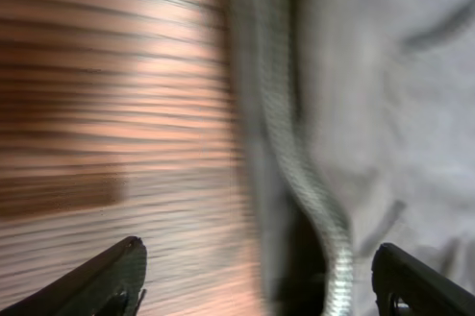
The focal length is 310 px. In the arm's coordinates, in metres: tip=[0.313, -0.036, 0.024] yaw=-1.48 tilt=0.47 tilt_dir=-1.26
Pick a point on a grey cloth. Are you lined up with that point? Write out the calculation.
Grey cloth: pixel (437, 128)
Where the gripper would land: (218, 197)
Gap right in the image ≈ 0.129 m
Gap up in the image ≈ 0.013 m
Image right, in the arm's axes = (cos(yaw), sin(yaw)) = (cos(-1.48), sin(-1.48)) = (0.091, -0.996)
Image up, in the arm's axes = (-sin(yaw), cos(yaw)) = (0.996, 0.091)
Move = gap right · image right + gap up · image up = 0.129 · (0.091, -0.996) + 0.013 · (0.996, 0.091) = (0.025, -0.127) m
Goal = tip + move = (0.313, -0.036) + (0.025, -0.127) = (0.338, -0.163) m
Distance to move = √(0.025² + (-0.127)²) = 0.129 m
Lined up (within 0.02 m)? 0.129 ≥ 0.02, so no
